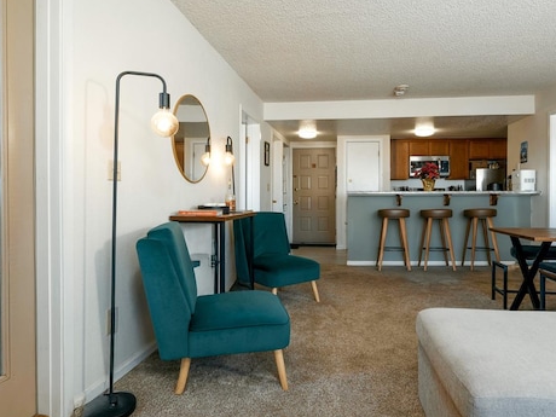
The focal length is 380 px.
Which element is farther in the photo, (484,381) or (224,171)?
(224,171)

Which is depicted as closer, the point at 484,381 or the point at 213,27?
the point at 484,381

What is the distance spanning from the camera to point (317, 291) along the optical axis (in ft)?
11.9

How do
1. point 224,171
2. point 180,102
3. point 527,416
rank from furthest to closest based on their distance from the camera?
point 224,171 > point 180,102 > point 527,416

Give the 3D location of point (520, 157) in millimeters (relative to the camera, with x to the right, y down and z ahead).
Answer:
(3594, -753, 5395)

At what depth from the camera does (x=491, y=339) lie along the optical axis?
1.31 m

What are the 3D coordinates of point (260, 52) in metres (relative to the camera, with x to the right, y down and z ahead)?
(-0.16, -1.48, 3.57)

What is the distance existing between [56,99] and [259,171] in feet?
11.1

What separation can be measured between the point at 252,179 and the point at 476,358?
3.86m

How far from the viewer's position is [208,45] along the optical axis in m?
3.35

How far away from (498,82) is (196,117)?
370 cm

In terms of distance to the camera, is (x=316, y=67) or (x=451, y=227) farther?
(x=451, y=227)

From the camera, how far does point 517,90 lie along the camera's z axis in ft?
15.5

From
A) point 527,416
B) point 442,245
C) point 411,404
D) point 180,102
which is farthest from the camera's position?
point 442,245

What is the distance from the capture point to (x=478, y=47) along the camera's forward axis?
337cm

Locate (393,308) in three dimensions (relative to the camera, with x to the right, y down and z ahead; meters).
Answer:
(1.00, 0.86, 3.22)

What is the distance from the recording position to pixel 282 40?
10.7 ft

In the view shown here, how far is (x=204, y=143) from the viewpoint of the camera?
322 centimetres

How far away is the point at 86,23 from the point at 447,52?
3116mm

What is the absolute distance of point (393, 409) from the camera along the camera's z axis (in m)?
1.69

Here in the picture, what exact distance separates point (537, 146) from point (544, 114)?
17.5 inches

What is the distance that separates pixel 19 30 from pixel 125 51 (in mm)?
587

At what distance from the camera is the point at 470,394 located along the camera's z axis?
3.34 feet
